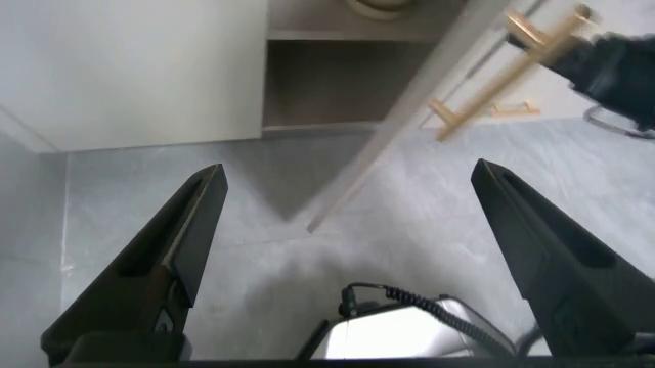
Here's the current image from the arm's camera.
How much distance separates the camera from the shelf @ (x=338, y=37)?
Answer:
50.2cm, roughly.
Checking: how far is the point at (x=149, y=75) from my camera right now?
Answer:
48.7cm or so.
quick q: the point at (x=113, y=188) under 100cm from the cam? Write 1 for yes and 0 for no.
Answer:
1
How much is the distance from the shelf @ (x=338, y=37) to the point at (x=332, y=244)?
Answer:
Best guess: 48.9cm.
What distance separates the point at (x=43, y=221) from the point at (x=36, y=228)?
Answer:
2.7cm or so.
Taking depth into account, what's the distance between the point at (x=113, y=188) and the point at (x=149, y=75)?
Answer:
Close to 38.1cm.
